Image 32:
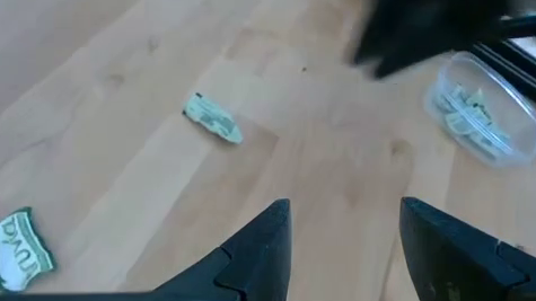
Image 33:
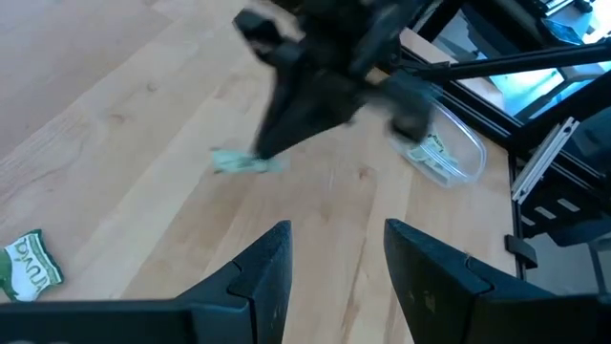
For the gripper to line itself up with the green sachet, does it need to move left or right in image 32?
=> Left
